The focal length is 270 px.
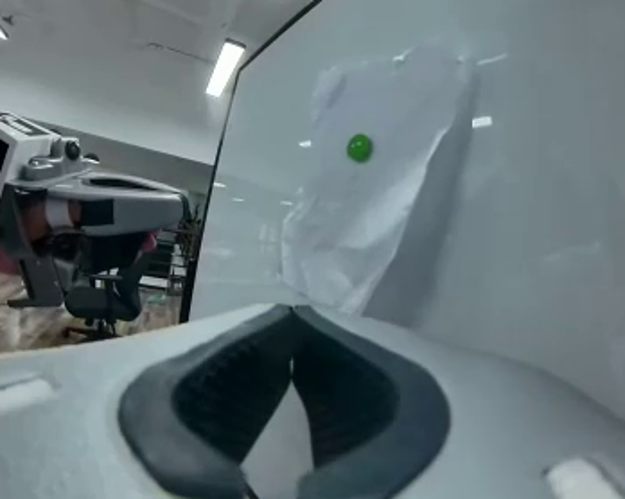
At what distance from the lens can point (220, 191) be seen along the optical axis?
654 mm

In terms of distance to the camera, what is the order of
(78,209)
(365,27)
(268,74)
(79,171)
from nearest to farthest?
(78,209) → (79,171) → (365,27) → (268,74)

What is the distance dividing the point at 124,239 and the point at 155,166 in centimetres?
497.8

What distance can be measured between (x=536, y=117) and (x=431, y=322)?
0.184 m

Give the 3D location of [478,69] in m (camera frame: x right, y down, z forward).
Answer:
(0.159, -0.154, 0.191)

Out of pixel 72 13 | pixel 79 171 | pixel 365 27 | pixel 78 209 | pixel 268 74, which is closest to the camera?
pixel 78 209

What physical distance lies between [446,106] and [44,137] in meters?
0.357

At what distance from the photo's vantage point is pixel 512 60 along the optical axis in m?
0.167

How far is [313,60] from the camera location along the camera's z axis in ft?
1.287

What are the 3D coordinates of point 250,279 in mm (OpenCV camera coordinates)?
(-105, 53, 470)

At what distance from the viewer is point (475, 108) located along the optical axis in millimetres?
198

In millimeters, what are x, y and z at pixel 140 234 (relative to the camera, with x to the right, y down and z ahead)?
(-153, -7, 221)

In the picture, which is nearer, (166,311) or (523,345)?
(523,345)

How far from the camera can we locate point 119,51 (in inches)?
113.98

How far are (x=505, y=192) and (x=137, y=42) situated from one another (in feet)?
15.889

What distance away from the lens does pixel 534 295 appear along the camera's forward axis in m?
0.169

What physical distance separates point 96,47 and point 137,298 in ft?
13.364

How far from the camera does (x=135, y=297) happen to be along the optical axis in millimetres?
2005

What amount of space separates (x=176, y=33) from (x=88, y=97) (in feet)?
6.207

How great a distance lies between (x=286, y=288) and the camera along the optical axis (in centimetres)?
38.0

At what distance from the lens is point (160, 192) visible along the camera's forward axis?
17.9 centimetres

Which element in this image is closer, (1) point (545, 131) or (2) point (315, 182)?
(1) point (545, 131)

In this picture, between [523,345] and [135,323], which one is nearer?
[523,345]
